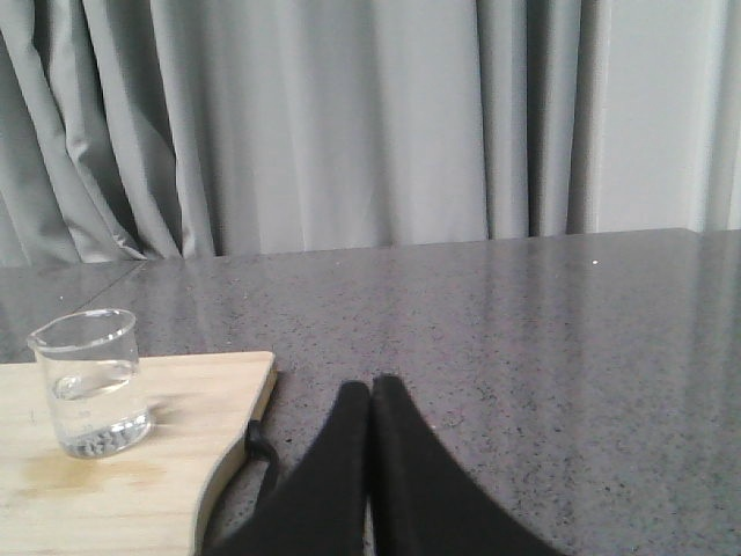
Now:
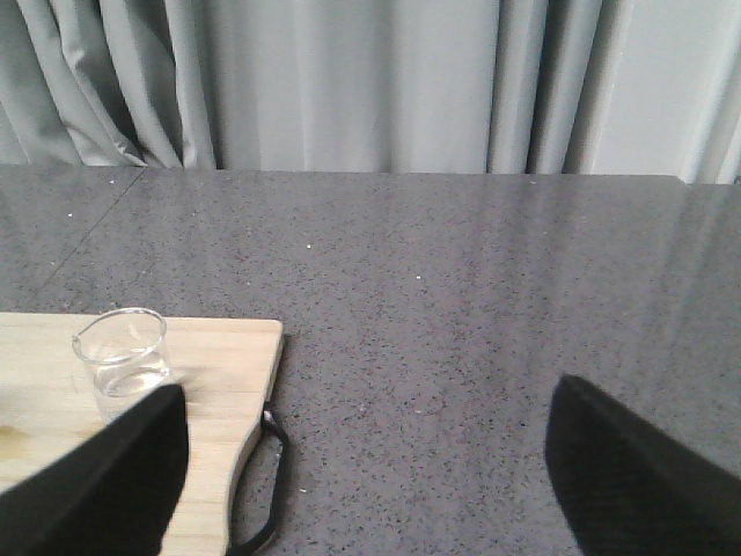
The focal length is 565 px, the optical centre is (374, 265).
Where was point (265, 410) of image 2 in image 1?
[251, 428]
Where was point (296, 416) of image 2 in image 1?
[289, 440]
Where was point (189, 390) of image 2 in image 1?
[163, 414]
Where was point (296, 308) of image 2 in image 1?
[292, 350]
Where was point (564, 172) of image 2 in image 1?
[569, 232]
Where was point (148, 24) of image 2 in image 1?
[150, 119]
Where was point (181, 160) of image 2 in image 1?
[180, 250]
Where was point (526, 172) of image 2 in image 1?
[529, 235]
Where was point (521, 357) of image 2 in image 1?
[547, 372]
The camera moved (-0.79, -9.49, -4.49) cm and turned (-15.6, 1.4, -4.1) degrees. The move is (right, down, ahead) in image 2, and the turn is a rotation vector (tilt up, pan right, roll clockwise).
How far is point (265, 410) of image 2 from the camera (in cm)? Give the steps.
In image 1: (251, 428)
Lens distortion: small
Without the rotation = (251, 428) rotated by (15.6, -1.4, 4.1) degrees = (236, 261)
Parallax in y = 261 - 410 = -149 px
Pixels from centre = 261 - 265 = -4 px
Depth = (focal length × move down - pixels from centre × move ahead) / parallax = (565 × (-9.49) - (-4) × (-4.49)) / (-149) = (-5361.85 - 17.96) / (-149) = -5379.81 / (-149) = 36.1 cm
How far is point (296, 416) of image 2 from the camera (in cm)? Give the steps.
In image 1: (289, 440)
Lens distortion: small
Without the rotation = (289, 440) rotated by (15.6, -1.4, 4.1) degrees = (272, 275)
Parallax in y = 275 - 416 = -141 px
Pixels from centre = 275 - 265 = 10 px
Depth = (focal length × move down - pixels from centre × move ahead) / parallax = (565 × (-9.49) - 10 × (-4.49)) / (-141) = (-5361.85 - (-44.9)) / (-141) = -5316.95 / (-141) = 37.7 cm
